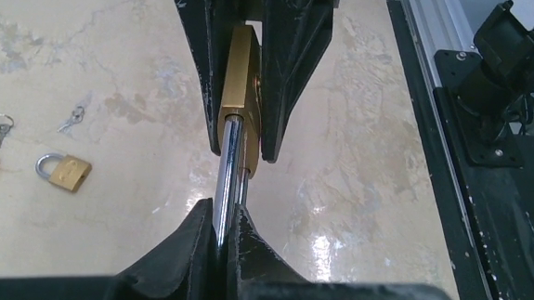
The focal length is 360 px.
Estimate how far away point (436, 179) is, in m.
0.445
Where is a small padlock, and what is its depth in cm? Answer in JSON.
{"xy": [71, 172], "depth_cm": 39.9}
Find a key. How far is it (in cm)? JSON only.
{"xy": [2, 129], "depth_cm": 43.3}
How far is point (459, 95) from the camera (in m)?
0.494
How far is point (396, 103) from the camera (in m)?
0.503
